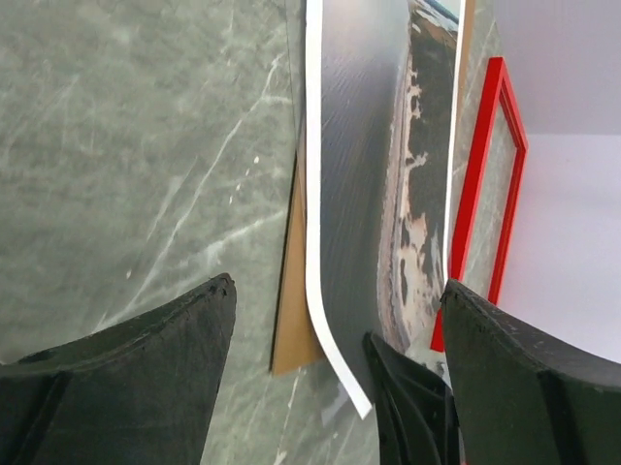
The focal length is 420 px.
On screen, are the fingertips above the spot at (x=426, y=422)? Yes.
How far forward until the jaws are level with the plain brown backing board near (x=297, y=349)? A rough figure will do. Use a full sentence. Measured along the approach axis, the fingertips are short of the plain brown backing board near (x=297, y=349) by 5 centimeters.
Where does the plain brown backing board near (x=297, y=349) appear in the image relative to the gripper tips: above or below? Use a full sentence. The plain brown backing board near (x=297, y=349) appears below the gripper tips in the image.
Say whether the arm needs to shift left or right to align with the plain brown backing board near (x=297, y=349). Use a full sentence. The lateral correction needed for the plain brown backing board near (x=297, y=349) is to the left.
